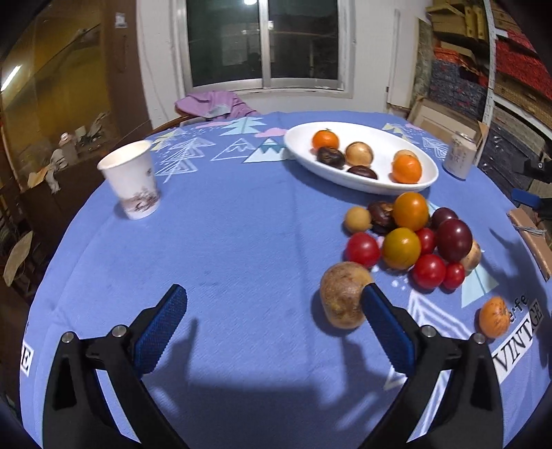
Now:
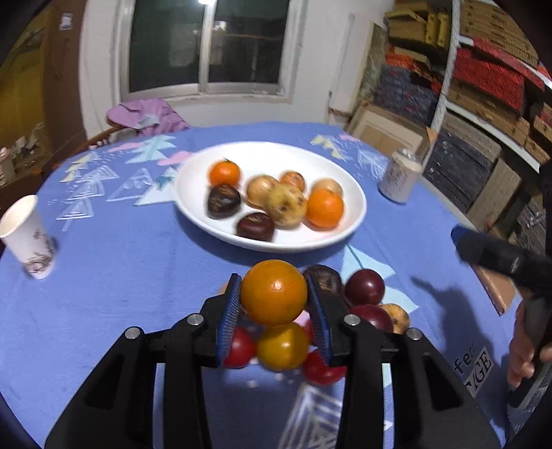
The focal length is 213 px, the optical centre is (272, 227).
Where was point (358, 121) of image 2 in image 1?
[415, 116]
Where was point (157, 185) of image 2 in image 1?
[260, 149]
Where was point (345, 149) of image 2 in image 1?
[411, 135]
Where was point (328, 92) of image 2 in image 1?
[385, 88]
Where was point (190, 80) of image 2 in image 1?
[252, 76]
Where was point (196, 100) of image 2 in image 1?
[260, 94]
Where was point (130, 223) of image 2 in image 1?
[242, 174]
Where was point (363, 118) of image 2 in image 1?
[420, 113]
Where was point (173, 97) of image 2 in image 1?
[238, 90]
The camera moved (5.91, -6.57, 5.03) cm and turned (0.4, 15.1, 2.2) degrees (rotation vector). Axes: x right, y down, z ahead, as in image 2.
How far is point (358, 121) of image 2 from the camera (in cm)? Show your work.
Match in image 1: (415, 116)
Lens distortion: too large to triangulate
Estimated depth: about 133.1 cm
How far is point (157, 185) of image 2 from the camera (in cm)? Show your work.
Match in image 1: (260, 149)
Lens distortion: too large to triangulate
Estimated depth: about 29.0 cm
